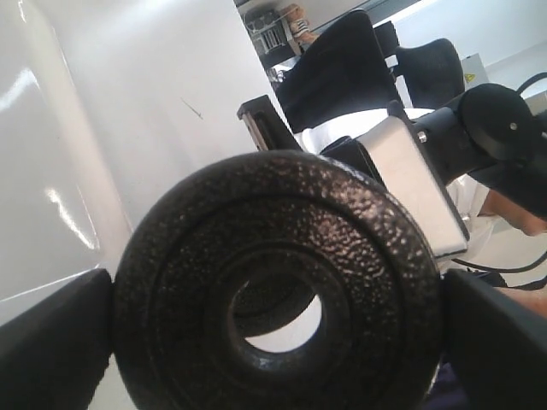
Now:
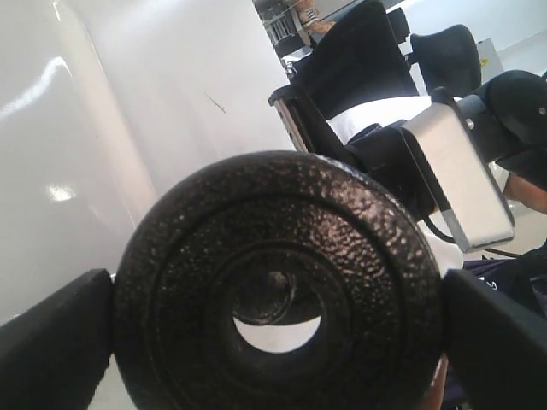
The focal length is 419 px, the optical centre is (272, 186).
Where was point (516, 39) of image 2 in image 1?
[503, 55]
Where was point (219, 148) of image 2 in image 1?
[193, 155]
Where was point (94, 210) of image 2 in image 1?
[52, 215]
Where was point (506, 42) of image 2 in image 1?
[494, 57]
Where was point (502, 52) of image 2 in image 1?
[489, 67]
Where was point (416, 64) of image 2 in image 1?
[401, 76]
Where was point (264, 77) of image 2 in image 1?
[246, 85]
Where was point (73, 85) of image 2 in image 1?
[38, 89]
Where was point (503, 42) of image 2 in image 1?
[491, 57]
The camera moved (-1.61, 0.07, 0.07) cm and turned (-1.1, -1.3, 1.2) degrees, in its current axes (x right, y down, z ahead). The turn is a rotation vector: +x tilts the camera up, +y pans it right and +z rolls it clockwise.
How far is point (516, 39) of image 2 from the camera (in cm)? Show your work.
Match in image 1: (503, 55)
Lens distortion: small
With the camera's turn undone = (503, 55) rotated by (1.1, 1.3, -1.2) degrees = (514, 39)
Parallax in x = 514 − 516 = -2 px, too small to triangulate
Depth by eye ≈ 352.0 cm
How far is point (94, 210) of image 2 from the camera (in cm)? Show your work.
Match in image 1: (52, 215)
Lens distortion: small
With the camera's turn undone = (52, 215) rotated by (1.1, 1.3, -1.2) degrees = (65, 211)
Parallax in x = 65 − 94 = -29 px
Pixels from centre = 65 − 272 = -207 px
Depth = (focal length × move right − pixels from centre × move ahead) / parallax = (419 × (-1.61) − (-207) × 0.07) / (-29) = (-674.59 − (-14.49)) / (-29) = -660.1 / (-29) = 22.8 cm
